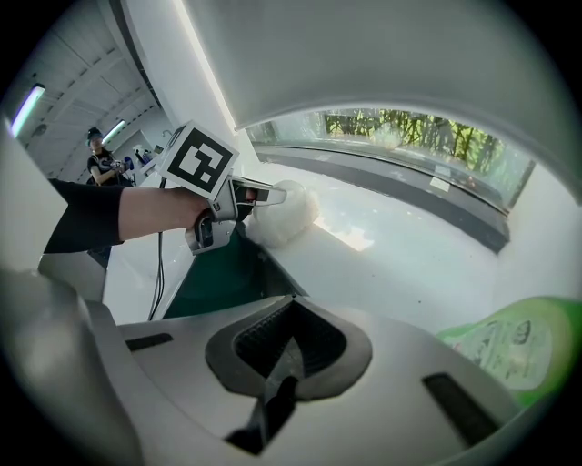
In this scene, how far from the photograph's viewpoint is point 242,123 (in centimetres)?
37.0

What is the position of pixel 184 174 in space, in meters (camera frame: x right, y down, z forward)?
(-0.112, -0.058, 0.113)

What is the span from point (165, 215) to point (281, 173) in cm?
41.2

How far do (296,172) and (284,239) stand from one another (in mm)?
292

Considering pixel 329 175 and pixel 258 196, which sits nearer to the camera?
pixel 258 196

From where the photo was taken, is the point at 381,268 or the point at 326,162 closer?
the point at 381,268

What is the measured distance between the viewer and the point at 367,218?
251 mm

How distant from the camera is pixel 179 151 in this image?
0.336 ft

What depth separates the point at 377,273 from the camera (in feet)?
0.602

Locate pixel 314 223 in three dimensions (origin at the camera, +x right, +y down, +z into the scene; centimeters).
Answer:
(4.5, -1.5, 28.5)

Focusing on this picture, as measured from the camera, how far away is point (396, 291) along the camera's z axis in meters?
0.157

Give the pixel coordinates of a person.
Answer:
(101, 164)

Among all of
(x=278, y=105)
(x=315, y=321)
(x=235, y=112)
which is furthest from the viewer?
(x=235, y=112)

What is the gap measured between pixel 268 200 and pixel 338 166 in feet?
0.768

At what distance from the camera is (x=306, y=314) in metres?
0.086

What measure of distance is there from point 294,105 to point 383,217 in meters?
0.270

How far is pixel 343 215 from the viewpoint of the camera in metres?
0.276

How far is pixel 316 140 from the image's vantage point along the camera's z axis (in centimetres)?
48.7
